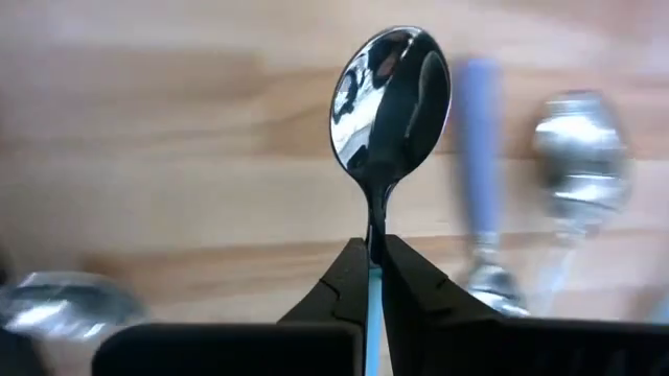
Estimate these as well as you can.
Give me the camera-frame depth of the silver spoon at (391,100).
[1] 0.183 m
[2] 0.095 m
[2]

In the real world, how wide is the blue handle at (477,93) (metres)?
0.016 m

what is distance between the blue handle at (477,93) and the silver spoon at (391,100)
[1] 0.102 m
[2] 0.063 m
[2]

